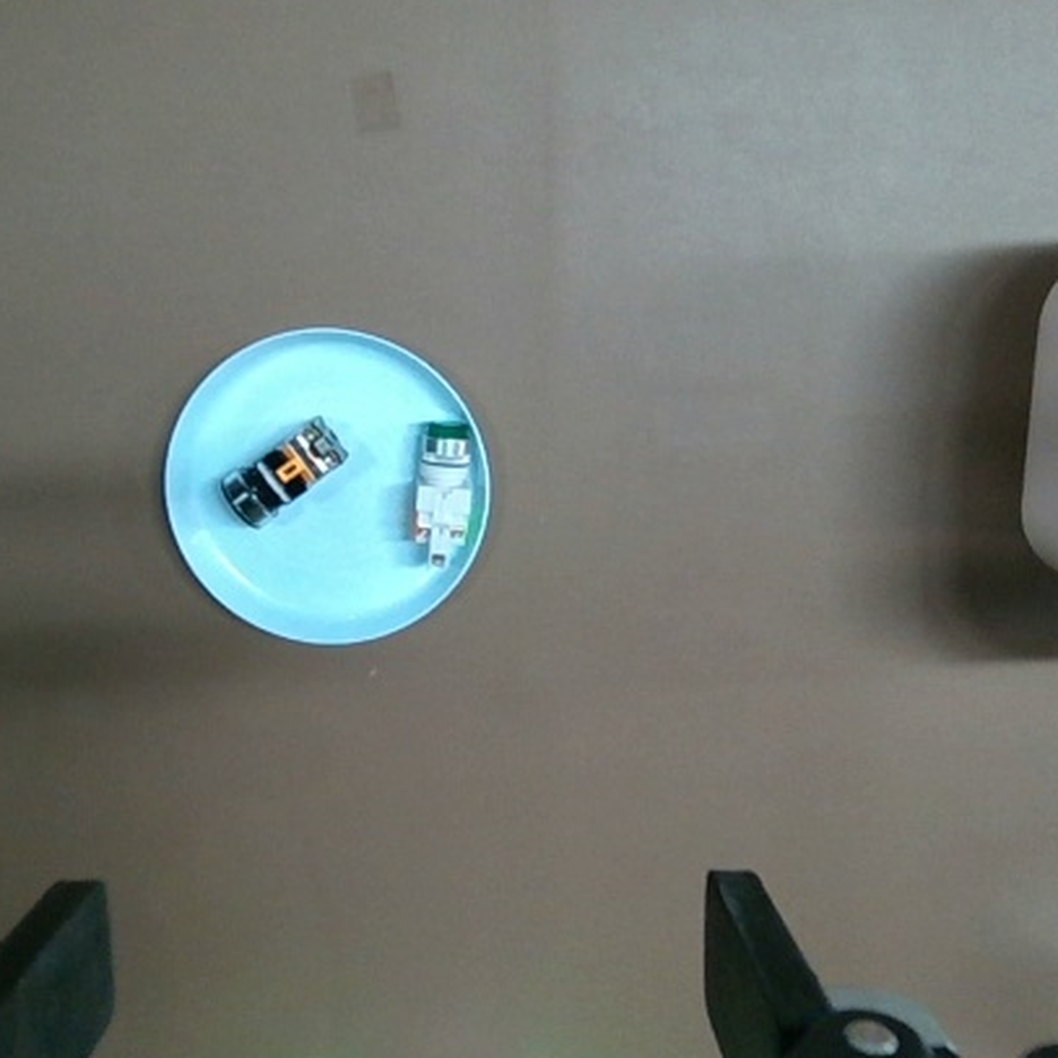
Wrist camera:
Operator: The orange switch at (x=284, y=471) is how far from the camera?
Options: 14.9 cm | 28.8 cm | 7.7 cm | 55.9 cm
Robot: 55.9 cm
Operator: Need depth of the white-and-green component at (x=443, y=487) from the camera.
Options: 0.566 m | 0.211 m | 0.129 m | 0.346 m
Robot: 0.566 m
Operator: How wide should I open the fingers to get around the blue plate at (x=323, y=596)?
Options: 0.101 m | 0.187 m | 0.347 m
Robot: 0.187 m
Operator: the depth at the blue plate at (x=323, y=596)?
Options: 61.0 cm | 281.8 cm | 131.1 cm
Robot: 61.0 cm
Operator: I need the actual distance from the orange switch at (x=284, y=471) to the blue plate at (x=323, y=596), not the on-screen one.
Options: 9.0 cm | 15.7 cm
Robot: 9.0 cm
